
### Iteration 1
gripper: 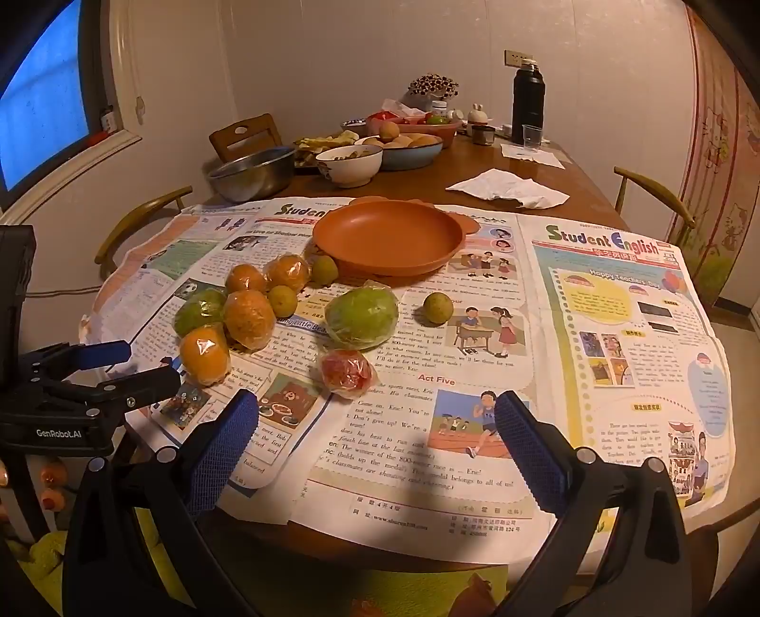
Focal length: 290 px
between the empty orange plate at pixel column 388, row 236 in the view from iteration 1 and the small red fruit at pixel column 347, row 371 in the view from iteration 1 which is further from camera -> The empty orange plate.

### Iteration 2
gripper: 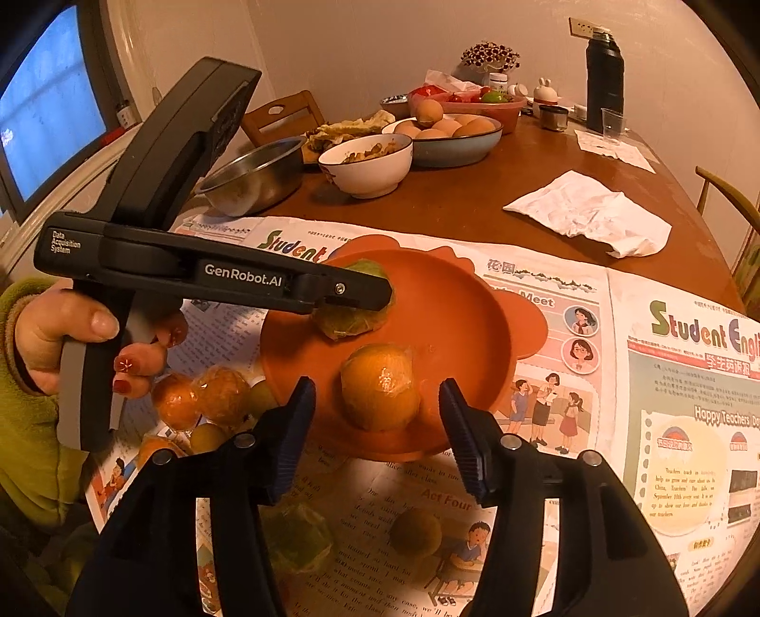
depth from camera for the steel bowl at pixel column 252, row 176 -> 322 millimetres.
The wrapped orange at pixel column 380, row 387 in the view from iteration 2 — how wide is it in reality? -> 34 millimetres.
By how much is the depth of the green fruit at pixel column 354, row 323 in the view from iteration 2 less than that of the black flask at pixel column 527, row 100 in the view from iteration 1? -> 434 millimetres.
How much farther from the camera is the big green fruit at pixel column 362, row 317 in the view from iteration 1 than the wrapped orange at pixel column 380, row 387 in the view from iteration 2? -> 64 millimetres.
